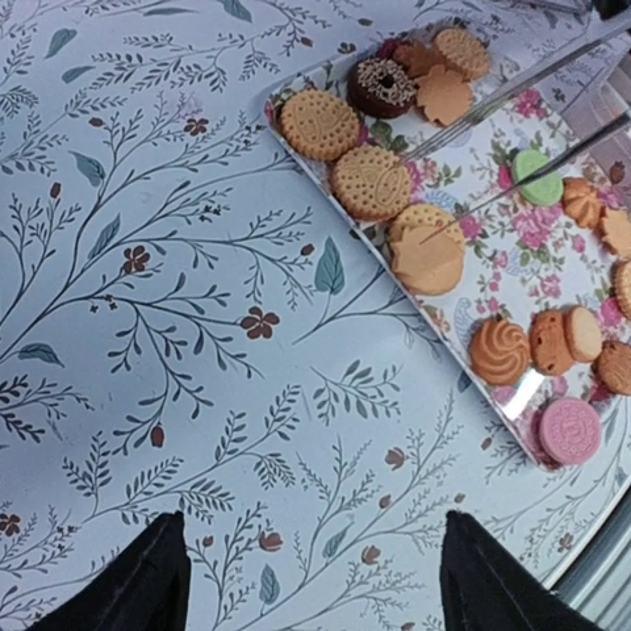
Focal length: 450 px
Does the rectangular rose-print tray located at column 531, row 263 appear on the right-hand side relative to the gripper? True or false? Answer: true
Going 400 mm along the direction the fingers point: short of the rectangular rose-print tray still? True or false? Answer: false
